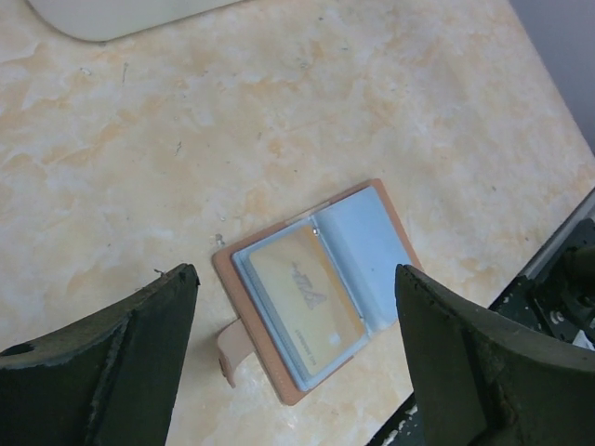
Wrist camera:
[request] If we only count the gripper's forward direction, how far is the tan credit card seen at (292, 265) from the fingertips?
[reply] 68 millimeters
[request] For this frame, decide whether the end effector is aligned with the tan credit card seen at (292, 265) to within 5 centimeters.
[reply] no
